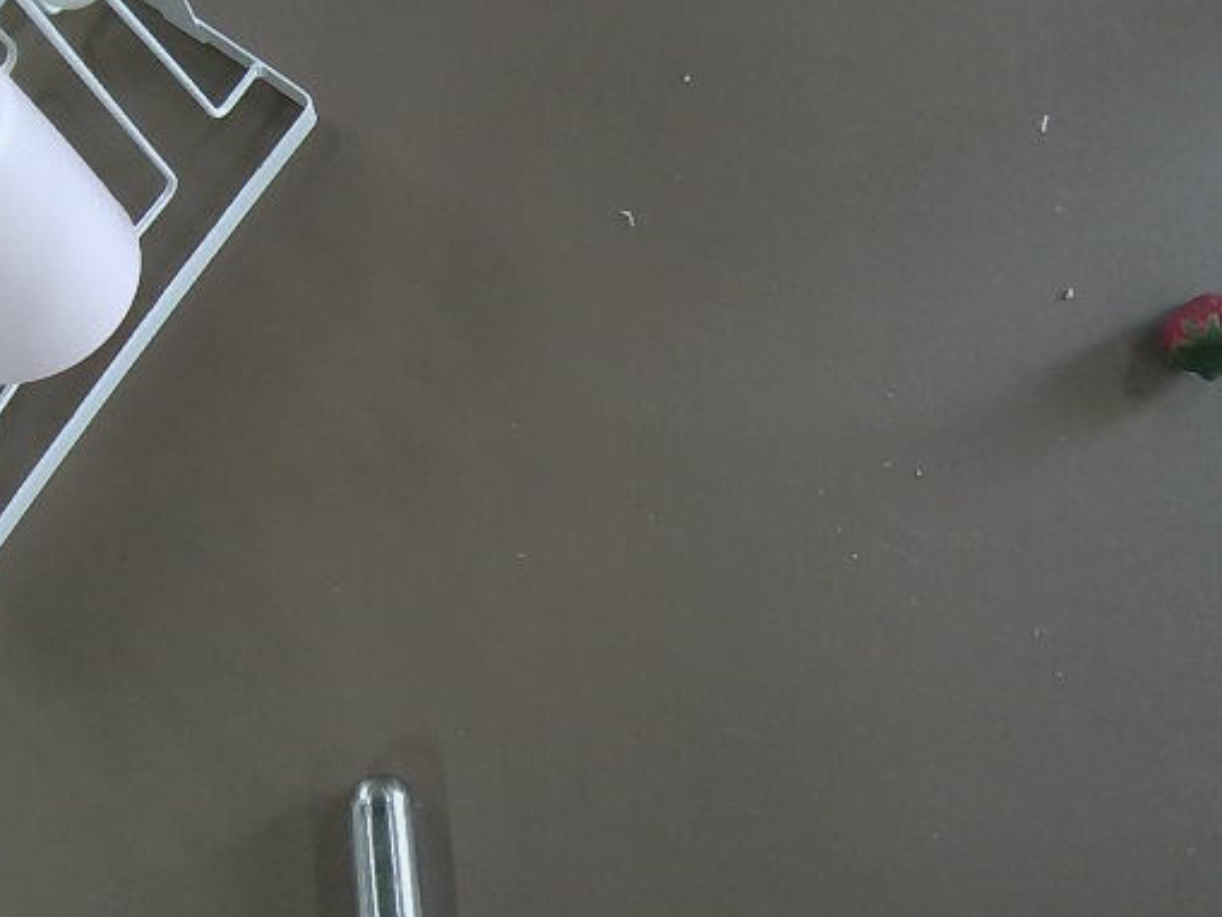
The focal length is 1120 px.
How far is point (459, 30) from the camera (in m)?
0.45
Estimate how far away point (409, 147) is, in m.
0.44
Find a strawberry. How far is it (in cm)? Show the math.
Pixel: (1208, 334)
Edge pixels: (1205, 294), (1205, 380)
Size in pixels = 380 - 294 = 86 px
Physical size: about 3.3 cm
Depth = focal length * physical size / size in pixels = 1120 * 3.3 / 86 = 43.0 cm
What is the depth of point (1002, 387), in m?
0.43
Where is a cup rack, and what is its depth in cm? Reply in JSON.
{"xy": [150, 322], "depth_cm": 41.8}
